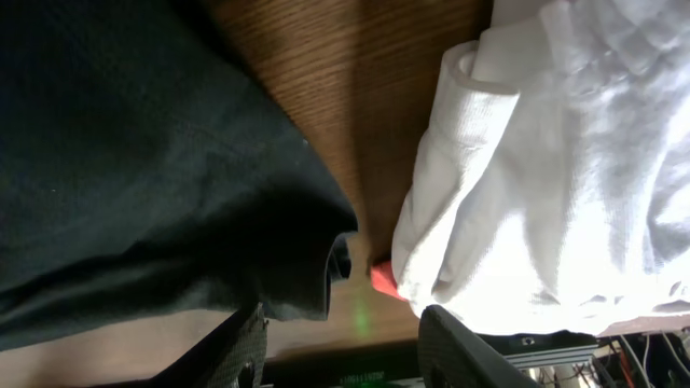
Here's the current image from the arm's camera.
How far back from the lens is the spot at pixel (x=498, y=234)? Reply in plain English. The distance from the camera to the spot at pixel (x=498, y=234) is 11.2 cm.
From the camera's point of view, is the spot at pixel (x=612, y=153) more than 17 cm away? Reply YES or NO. NO
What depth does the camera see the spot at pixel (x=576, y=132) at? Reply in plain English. From the viewpoint of this photo, the spot at pixel (x=576, y=132) is 7.2 cm away.
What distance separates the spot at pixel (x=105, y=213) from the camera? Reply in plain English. Relative to the camera, the spot at pixel (x=105, y=213) sits at a depth of 13.9 cm.
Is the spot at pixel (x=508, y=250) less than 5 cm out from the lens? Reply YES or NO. NO
